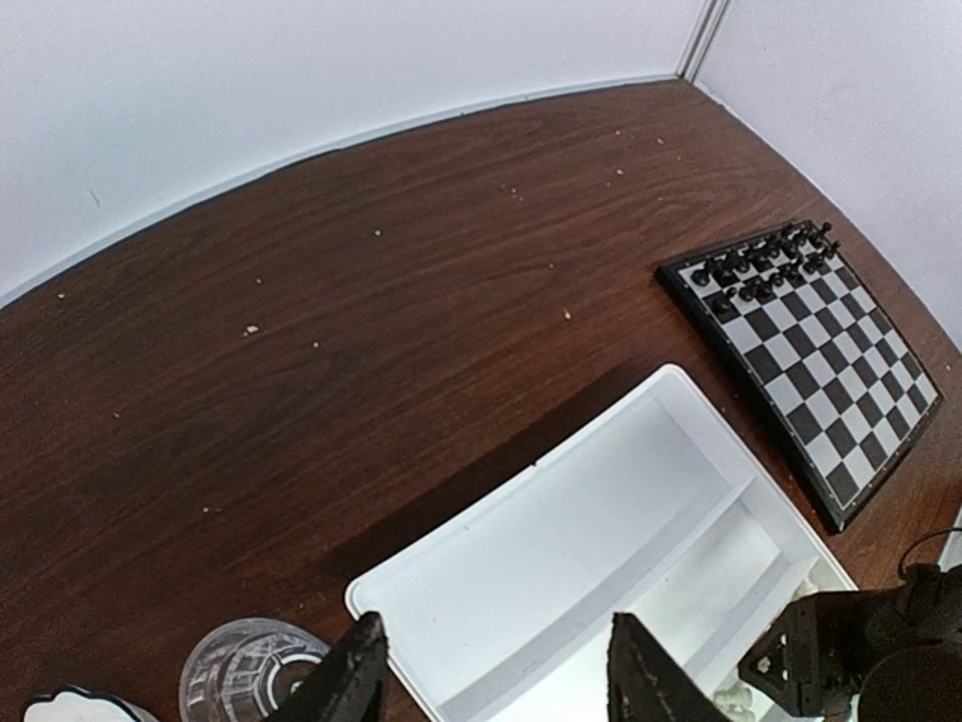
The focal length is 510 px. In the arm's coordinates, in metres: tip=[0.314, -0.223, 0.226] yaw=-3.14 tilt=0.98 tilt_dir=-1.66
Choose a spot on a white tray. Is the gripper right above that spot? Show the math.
White tray: at (653, 518)
Going straight down, the gripper lands at: (448, 648)
Gap right in the picture ≈ 0.138 m
Gap up in the picture ≈ 0.087 m
Picture right, in the arm's axes = (cos(yaw), sin(yaw)) = (cos(-3.14), sin(-3.14)) = (-1.000, -0.002)
Picture up, in the arm's axes = (-sin(yaw), cos(yaw)) = (0.002, -1.000)
Move = gap right × picture right + gap up × picture up = 0.138 × (-1.000, -0.002) + 0.087 × (0.002, -1.000) = (-0.138, -0.087) m
Target = tip + move = (0.314, -0.223) + (-0.138, -0.087) = (0.176, -0.310) m
Length of the move = √((-0.138)² + (-0.087)²) = 0.163 m
Lined up (within 0.02 m)? 0.163 ≥ 0.02, so no
